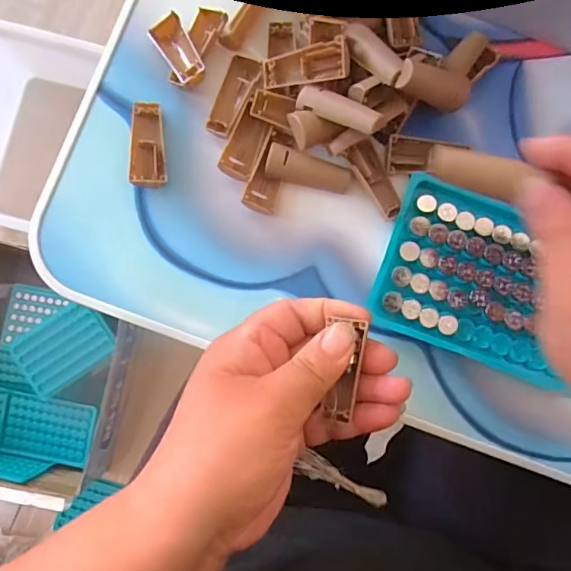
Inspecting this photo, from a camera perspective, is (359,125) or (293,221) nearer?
(359,125)

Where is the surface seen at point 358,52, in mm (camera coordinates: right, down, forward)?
(41, -130, 281)

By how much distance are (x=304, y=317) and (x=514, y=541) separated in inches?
7.72

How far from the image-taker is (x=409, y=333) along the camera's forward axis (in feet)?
0.962

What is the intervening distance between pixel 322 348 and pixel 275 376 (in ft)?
0.084

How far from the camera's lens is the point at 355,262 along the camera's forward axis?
294 millimetres

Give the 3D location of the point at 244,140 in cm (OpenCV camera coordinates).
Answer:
(-2.4, -8.7, 30.0)

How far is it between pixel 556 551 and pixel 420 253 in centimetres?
18.9

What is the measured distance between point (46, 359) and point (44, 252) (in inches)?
18.72

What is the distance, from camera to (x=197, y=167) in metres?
0.307

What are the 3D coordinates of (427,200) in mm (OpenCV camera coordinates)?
(84, -50, 297)

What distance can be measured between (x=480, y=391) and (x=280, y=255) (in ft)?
0.469

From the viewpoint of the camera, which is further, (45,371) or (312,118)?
(45,371)

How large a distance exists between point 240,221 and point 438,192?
119 mm

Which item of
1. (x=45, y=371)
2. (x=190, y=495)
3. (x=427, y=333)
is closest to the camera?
(x=190, y=495)

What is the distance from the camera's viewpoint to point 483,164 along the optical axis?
22.4cm

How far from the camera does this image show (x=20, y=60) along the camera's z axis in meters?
0.759

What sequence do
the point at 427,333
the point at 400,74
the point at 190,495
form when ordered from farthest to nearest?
1. the point at 427,333
2. the point at 400,74
3. the point at 190,495

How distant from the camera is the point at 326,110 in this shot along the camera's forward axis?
0.279 metres

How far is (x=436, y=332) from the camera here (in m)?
0.291

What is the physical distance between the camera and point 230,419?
7.90 inches

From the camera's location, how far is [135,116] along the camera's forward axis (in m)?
0.294

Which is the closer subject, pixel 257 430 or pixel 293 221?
pixel 257 430
